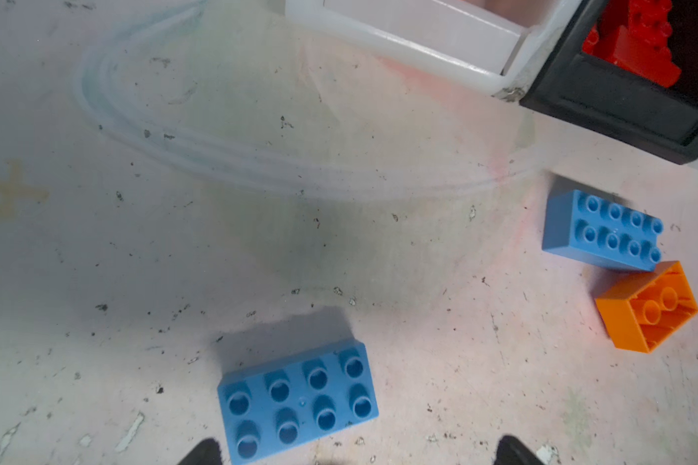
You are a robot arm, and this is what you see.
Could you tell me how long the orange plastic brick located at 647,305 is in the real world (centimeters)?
5.4

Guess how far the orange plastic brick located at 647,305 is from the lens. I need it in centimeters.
19.5

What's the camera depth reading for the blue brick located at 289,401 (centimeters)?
13.6

